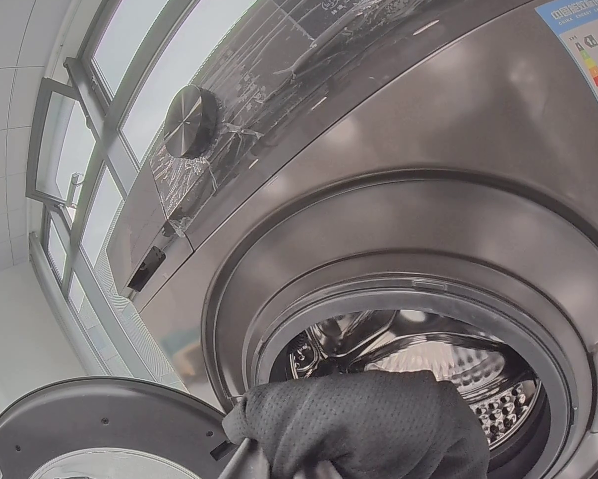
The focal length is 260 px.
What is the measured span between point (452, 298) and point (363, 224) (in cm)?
7.4

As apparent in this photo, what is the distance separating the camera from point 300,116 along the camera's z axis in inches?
6.34

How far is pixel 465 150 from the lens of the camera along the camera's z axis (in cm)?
12.8

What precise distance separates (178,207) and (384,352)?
0.481 metres

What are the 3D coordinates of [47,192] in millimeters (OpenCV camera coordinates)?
(-2602, -652, 2007)

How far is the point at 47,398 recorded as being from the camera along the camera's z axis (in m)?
0.171

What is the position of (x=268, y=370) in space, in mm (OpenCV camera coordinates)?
(-30, 133, 239)

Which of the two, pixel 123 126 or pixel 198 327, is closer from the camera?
pixel 198 327

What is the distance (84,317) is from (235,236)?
370.2cm

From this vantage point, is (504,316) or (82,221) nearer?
(504,316)

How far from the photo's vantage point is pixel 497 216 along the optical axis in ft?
0.430

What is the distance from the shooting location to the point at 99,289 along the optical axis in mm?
2175

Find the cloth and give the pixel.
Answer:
[384,431]

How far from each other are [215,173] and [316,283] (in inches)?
4.60

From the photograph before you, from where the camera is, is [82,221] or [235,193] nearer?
[235,193]

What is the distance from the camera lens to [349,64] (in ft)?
0.460

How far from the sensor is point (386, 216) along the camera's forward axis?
0.162 metres

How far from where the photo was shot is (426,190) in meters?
0.146
